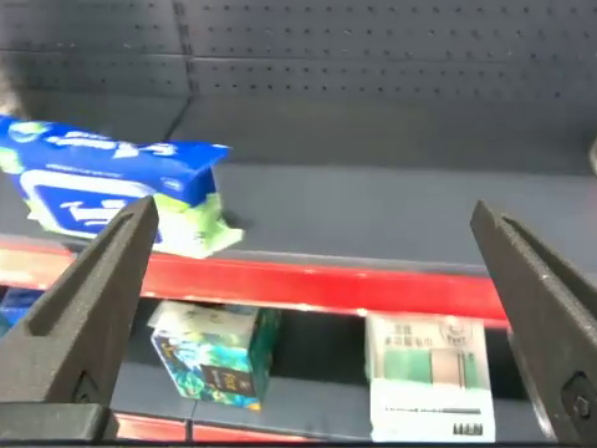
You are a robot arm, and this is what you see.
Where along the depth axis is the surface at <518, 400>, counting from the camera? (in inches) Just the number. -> 25.8
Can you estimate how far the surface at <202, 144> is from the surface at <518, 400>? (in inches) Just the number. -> 25.3
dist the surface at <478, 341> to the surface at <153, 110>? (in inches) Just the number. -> 23.1
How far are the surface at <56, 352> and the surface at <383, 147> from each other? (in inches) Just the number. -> 17.2
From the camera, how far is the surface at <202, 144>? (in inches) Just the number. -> 12.3
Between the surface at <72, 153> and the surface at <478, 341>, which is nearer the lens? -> surface at <72, 153>
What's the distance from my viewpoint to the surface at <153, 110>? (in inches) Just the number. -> 22.4
